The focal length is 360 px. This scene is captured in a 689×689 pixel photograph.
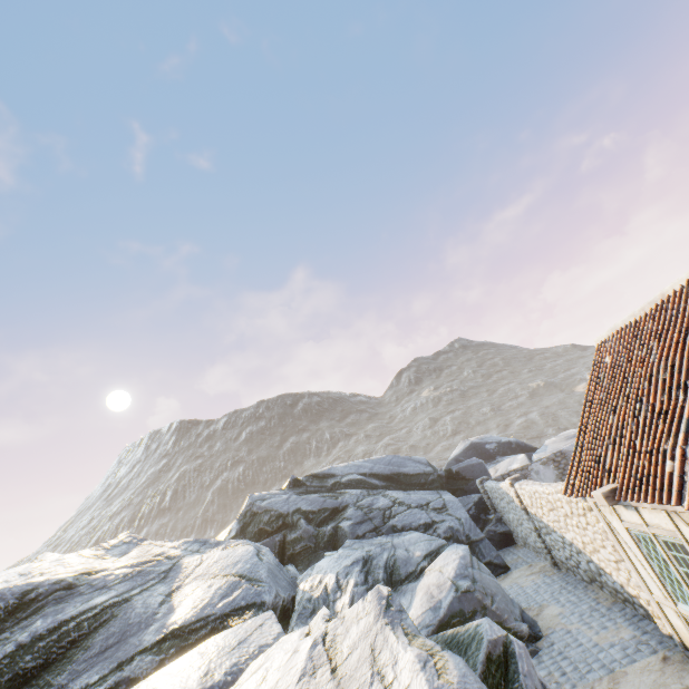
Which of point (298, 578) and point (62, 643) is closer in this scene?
point (62, 643)

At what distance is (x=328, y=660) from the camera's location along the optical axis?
4.31 m

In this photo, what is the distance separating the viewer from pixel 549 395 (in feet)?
228

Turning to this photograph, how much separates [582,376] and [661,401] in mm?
78914

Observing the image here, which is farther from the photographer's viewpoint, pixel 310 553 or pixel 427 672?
pixel 310 553

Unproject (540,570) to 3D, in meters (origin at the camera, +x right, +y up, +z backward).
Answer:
(7.29, -8.45, -13.21)

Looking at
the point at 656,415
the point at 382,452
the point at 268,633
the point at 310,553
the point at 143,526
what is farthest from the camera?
the point at 143,526

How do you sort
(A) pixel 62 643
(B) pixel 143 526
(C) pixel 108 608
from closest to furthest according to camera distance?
(A) pixel 62 643
(C) pixel 108 608
(B) pixel 143 526

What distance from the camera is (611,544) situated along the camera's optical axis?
7846 mm

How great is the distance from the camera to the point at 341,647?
14.6ft

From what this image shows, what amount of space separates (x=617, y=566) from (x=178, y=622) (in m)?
10.5

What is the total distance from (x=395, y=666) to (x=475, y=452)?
91.8ft

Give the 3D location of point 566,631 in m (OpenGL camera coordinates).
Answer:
(5.56, -7.20, -8.84)

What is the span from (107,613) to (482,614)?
9.69m

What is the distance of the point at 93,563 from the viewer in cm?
1225

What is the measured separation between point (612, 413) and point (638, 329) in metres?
1.97

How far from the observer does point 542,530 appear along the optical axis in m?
12.6

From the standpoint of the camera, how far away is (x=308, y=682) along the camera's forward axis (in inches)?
159

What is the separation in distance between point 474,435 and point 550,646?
5736 cm

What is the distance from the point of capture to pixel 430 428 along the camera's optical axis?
244 ft

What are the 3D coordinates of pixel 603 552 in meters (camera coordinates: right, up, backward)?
(6.38, -5.14, -8.72)

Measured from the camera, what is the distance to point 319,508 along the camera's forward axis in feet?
59.1

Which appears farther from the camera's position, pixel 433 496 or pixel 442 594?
pixel 433 496
